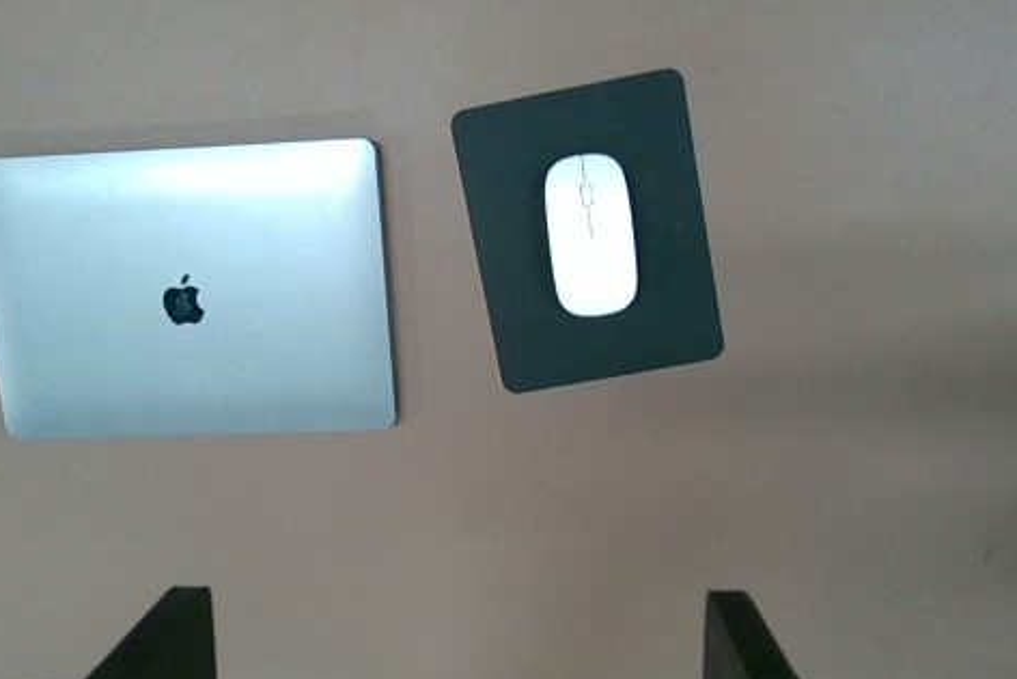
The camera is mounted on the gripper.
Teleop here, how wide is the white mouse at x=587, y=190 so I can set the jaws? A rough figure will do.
2 inches
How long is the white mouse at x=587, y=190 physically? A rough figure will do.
4 inches
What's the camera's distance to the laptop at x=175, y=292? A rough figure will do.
24 inches
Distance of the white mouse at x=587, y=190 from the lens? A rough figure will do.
22 inches
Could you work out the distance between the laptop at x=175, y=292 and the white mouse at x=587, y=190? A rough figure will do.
12 inches
